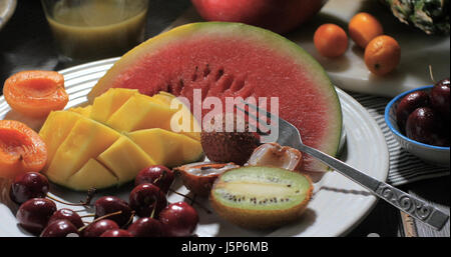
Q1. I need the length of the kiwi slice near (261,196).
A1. 6.1 cm

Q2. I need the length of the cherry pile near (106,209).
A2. 10.8 cm

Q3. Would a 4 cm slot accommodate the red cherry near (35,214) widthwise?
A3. yep

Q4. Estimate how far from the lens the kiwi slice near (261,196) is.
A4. 51.4 cm

